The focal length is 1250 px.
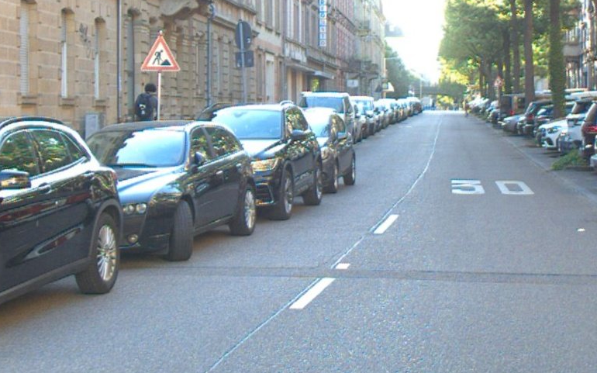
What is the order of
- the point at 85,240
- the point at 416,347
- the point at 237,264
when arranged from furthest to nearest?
the point at 237,264, the point at 85,240, the point at 416,347

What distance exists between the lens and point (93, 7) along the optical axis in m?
32.1

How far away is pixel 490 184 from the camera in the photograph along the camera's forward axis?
25.8m

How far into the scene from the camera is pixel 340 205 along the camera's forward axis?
20775 millimetres

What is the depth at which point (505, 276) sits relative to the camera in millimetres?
12094

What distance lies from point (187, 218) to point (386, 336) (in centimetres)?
470

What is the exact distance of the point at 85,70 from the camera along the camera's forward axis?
103 ft

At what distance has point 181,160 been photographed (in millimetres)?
15077

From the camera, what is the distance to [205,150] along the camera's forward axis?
1508cm

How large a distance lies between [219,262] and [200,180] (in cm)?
112

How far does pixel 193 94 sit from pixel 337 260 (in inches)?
1237

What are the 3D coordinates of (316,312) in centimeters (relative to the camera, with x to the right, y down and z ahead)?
(14, 93, 983)

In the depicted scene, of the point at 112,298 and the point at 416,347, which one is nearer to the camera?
the point at 416,347

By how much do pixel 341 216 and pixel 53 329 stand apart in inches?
378

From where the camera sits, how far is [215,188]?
1449cm

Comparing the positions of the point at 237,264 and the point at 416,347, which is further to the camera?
the point at 237,264

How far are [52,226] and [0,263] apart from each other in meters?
0.70

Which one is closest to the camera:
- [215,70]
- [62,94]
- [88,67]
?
[62,94]

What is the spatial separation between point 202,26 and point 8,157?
36.4 metres

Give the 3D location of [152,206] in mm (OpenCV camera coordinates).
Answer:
(-1511, 197, 12943)

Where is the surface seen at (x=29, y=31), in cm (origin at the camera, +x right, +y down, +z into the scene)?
(-604, -332, 2784)

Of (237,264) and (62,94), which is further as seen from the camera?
(62,94)

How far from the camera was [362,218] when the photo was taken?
1825 centimetres
